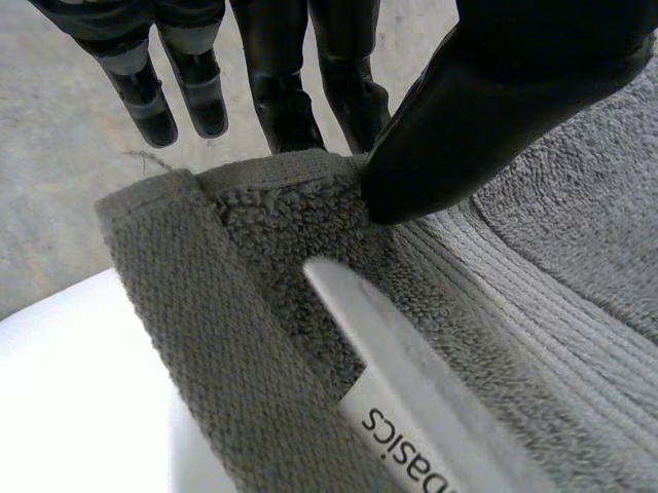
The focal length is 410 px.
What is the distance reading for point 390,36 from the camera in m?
0.62

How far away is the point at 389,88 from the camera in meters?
0.65

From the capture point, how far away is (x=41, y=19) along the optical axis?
445mm

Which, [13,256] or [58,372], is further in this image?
[13,256]

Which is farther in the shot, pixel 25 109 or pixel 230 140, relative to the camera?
pixel 230 140

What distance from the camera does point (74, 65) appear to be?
467 millimetres

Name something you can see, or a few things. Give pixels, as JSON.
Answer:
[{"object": "white label", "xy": [411, 412]}]

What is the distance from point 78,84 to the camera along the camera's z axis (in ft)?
1.55

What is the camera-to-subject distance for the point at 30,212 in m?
0.49

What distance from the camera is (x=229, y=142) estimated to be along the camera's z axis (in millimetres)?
565

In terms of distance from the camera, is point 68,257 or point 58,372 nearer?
point 58,372

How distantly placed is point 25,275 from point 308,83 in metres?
0.46

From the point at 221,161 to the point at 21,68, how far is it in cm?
24.1

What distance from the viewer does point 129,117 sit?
50.5cm

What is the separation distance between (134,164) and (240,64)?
194 millimetres

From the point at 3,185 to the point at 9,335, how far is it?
0.575 ft

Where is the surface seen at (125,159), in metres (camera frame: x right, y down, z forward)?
(-0.263, -0.116, 0.517)

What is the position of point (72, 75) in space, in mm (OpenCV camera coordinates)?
(-302, -205, 469)
